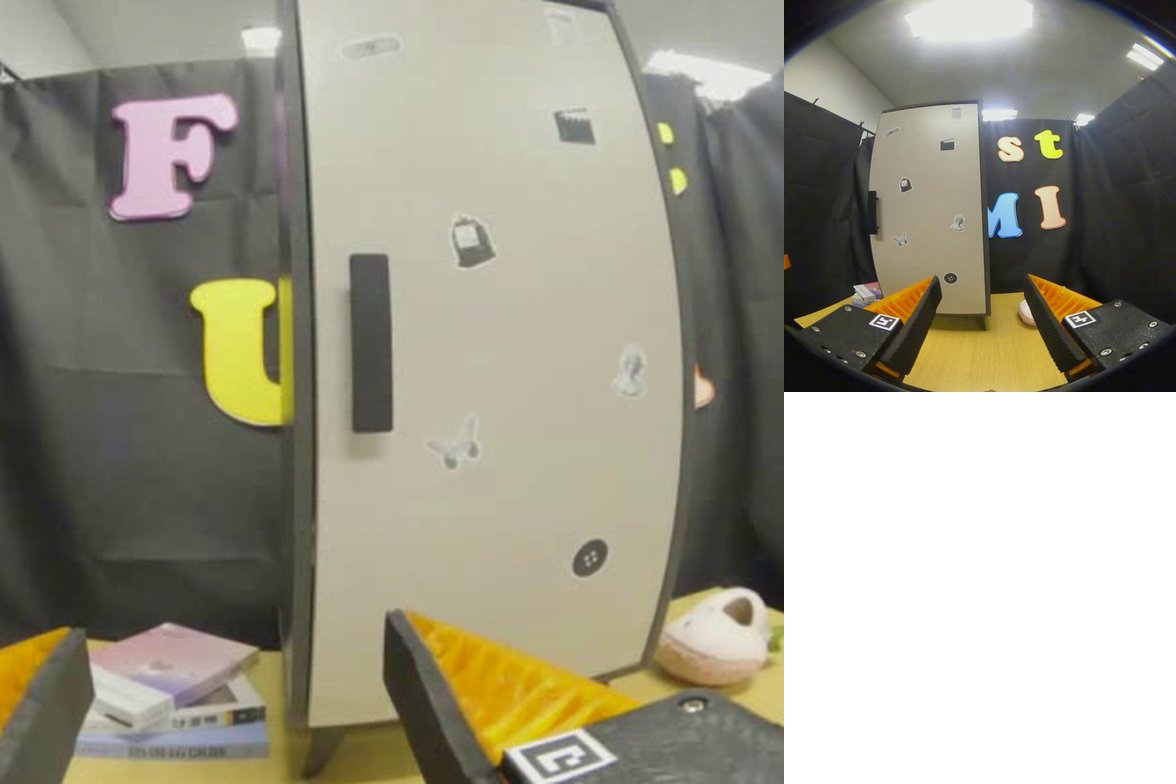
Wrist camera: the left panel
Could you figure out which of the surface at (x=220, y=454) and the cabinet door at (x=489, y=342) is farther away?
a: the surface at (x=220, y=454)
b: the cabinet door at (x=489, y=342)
a
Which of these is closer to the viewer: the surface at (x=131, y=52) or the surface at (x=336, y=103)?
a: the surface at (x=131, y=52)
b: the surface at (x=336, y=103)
b
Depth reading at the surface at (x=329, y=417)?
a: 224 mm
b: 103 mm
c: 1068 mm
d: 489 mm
d
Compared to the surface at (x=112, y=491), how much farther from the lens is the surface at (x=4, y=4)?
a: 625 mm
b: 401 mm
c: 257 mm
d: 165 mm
a
